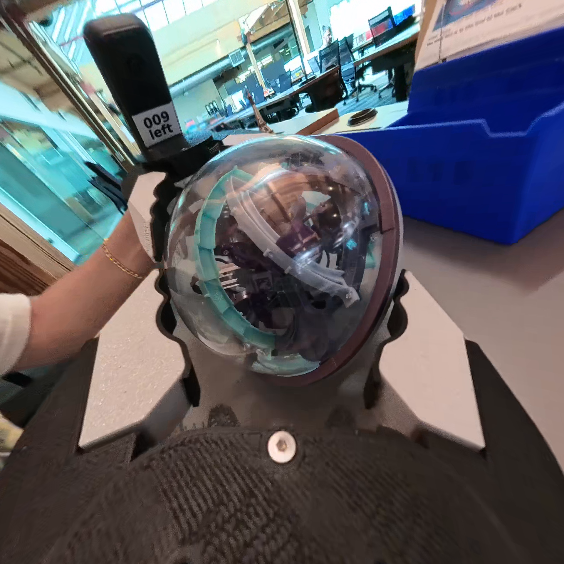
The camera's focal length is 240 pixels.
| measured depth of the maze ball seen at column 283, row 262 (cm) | 10.2 |
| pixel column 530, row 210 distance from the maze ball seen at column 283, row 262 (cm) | 20.8 |
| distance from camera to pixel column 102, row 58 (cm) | 16.8 |
